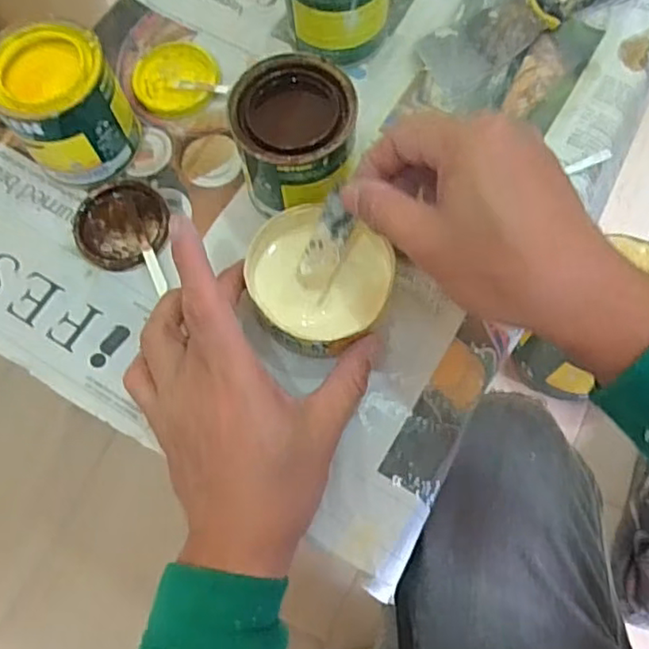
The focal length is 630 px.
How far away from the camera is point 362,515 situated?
0.352 metres

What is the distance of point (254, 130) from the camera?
34.5 cm

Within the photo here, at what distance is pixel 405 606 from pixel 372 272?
0.815 ft

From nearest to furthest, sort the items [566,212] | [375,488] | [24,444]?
[566,212] → [375,488] → [24,444]

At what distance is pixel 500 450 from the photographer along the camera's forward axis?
497 mm

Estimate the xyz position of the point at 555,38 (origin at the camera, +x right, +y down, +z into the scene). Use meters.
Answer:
(0.163, -0.202, 0.445)

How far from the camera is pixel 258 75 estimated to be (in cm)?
35.7

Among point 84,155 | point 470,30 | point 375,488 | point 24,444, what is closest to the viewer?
point 375,488

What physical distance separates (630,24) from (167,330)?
0.383 m

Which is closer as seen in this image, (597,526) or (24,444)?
(597,526)

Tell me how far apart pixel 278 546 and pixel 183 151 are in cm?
26.7

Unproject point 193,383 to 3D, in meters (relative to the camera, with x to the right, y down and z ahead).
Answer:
(-0.067, 0.030, 0.321)

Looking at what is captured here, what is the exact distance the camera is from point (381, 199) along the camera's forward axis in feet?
1.002

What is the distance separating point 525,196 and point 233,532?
0.206 m

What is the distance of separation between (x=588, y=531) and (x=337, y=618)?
0.432 meters

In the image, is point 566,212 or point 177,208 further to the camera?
point 177,208

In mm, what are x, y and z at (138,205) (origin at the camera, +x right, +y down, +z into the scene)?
(-119, -76, 403)

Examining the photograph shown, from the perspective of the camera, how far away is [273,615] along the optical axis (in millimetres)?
313

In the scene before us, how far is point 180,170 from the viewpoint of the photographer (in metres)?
0.425

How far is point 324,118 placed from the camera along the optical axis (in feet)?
1.145

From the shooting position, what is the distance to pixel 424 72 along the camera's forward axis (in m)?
0.436

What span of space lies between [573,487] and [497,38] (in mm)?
342

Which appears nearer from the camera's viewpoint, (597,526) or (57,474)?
(597,526)
